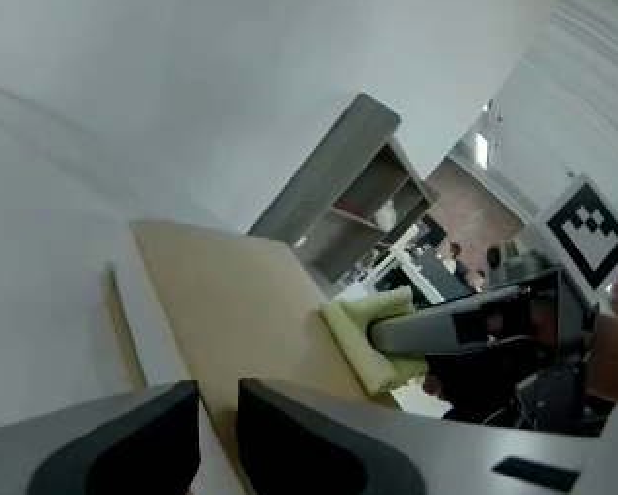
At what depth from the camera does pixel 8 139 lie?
0.478 feet

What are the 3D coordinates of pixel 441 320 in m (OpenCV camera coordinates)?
(0.085, 0.045, 0.190)

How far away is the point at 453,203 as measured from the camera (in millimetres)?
5556

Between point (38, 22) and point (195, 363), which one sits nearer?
point (195, 363)

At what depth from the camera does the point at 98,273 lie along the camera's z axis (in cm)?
14.5

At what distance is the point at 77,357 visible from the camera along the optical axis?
0.105m

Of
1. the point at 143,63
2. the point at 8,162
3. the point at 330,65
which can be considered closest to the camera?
the point at 8,162

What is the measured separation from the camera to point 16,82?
8.42 inches

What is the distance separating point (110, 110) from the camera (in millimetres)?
339

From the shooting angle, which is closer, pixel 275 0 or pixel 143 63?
pixel 143 63

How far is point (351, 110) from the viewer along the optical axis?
71.7cm

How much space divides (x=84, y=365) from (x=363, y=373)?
0.170 metres

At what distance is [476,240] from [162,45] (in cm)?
605.7

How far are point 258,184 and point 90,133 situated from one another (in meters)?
0.427

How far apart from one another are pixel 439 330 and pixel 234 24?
477mm

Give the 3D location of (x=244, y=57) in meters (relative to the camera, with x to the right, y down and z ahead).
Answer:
(-0.091, -0.322, 0.438)

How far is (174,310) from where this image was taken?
116 mm

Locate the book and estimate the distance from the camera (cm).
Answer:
(236, 297), 15.7 cm
